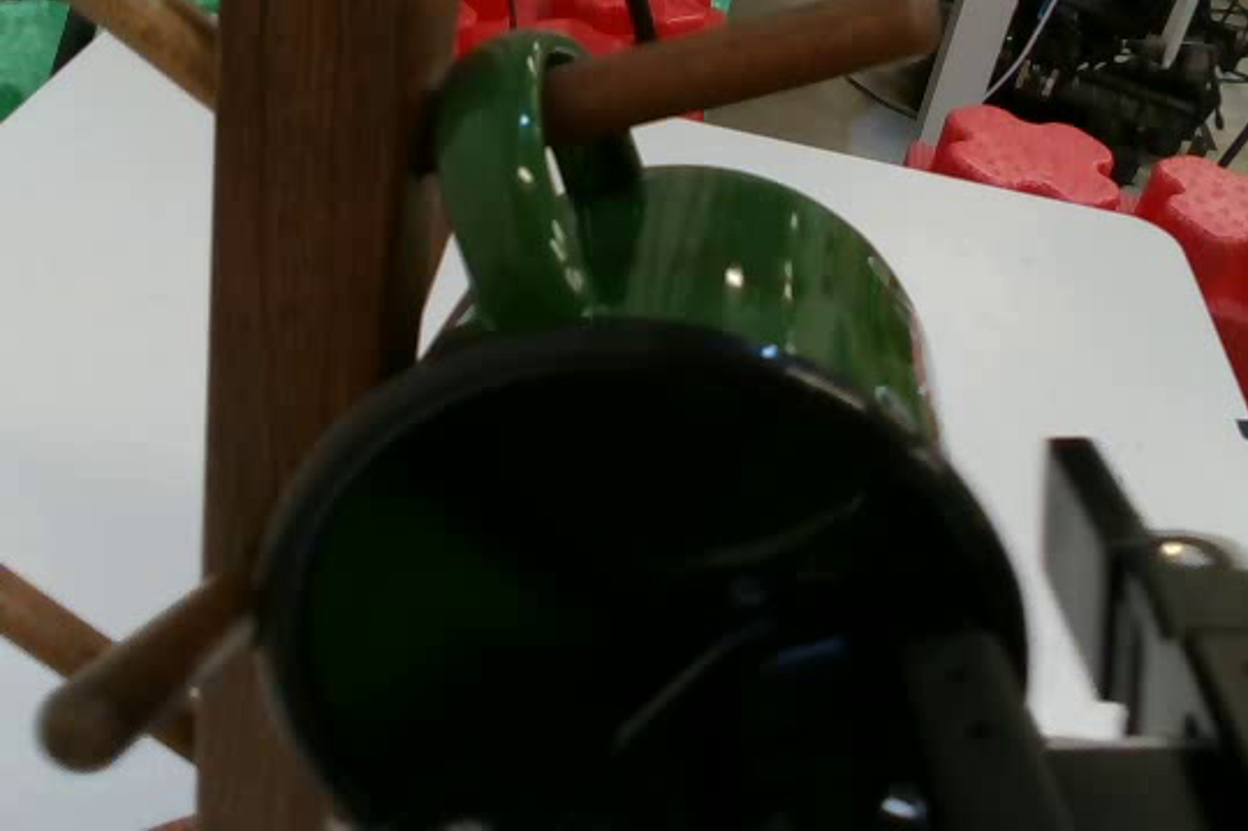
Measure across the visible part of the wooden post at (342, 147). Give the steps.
Physical size ≈ 2.2 cm
Edge pixels: (216, 139), (415, 152)
Size in pixels = √((415 - 216)² + (152 - 139)²) = 199 px
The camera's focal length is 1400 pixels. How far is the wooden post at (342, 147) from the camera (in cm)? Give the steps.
Depth = focal length × physical size / size in pixels = 1400 × 2.2 / 199 = 15.5 cm
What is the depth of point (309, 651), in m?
0.168
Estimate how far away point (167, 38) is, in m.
0.163
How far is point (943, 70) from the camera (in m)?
1.389
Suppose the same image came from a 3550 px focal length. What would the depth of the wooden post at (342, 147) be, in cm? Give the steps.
Depth = focal length × physical size / size in pixels = 3550 × 2.2 / 199 = 39.2 cm
